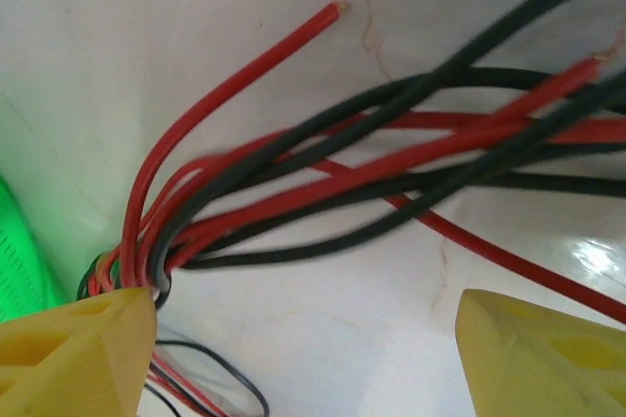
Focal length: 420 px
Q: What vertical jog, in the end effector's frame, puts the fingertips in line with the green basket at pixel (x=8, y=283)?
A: down by 10.9 cm
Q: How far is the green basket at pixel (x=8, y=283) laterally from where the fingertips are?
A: left by 18.0 cm
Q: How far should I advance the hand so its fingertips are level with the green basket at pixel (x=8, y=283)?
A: about 12.2 cm
